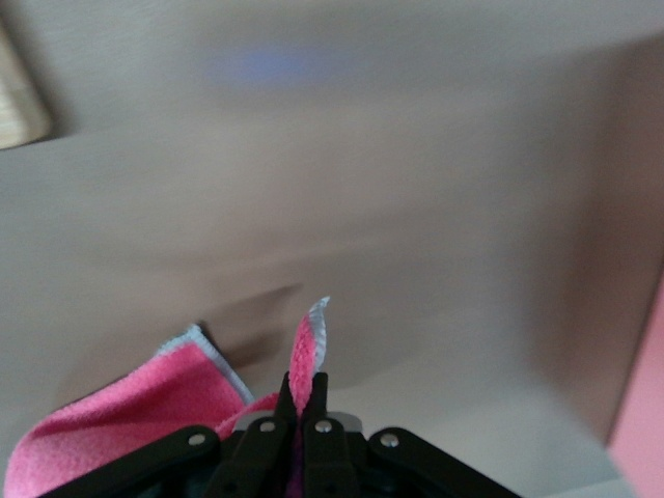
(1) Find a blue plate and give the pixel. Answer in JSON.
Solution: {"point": null}
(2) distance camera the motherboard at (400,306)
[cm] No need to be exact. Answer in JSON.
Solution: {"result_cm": null}
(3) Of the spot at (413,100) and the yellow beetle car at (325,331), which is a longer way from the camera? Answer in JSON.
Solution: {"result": null}
(4) Find the distance between the spot at (294,249) and the camera. [cm] No need to be exact. Answer in JSON.
Solution: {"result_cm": 18}
(5) Find the cloth. Give the pixel, then the depth in cm. Answer in JSON.
Solution: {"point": [126, 420], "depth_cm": 20}
(6) Tell me how far it is between the spot at (620,30) and the spot at (211,250). [cm] No need to be exact. Answer in JSON.
Solution: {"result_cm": 19}
